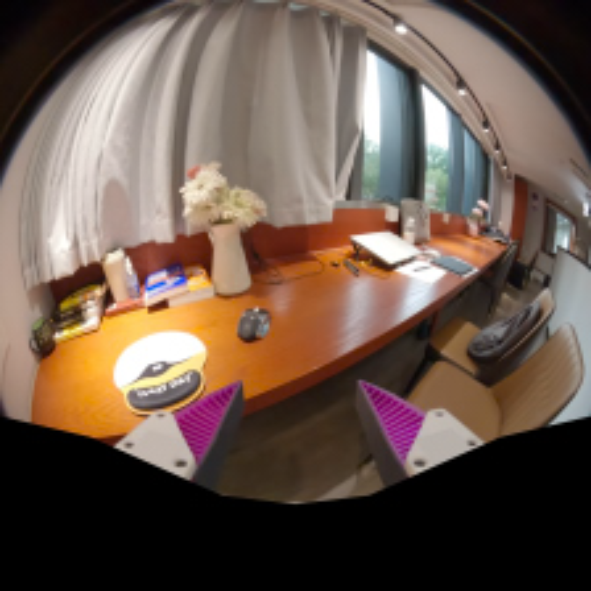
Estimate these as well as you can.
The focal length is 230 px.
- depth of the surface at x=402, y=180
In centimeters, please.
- roughly 145.0 centimeters
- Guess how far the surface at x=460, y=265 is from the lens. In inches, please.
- roughly 39.3 inches
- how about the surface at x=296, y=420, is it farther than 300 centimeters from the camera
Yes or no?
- no
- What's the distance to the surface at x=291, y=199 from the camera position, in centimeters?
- roughly 76.1 centimeters
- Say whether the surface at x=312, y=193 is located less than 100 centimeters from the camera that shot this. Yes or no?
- yes
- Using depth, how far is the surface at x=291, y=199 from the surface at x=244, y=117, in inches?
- roughly 15.3 inches
